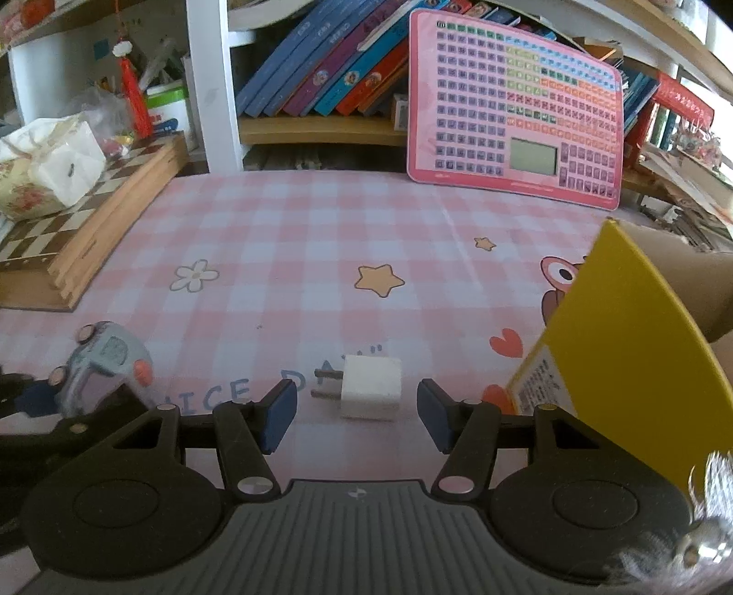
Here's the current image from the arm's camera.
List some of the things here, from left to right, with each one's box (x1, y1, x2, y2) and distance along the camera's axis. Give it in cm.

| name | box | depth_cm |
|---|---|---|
| clear plastic bag | [59, 87, 133, 159] | 30.8 |
| white plastic container | [146, 81, 197, 151] | 36.0 |
| book | [235, 0, 341, 115] | 38.4 |
| book | [245, 0, 364, 117] | 32.6 |
| book | [264, 0, 383, 116] | 31.6 |
| book | [284, 0, 402, 116] | 34.7 |
| white power adapter | [312, 355, 402, 421] | 16.0 |
| book | [315, 0, 448, 115] | 35.0 |
| book | [336, 39, 409, 116] | 34.8 |
| book | [358, 62, 409, 116] | 37.2 |
| pink learning board | [407, 10, 624, 210] | 32.2 |

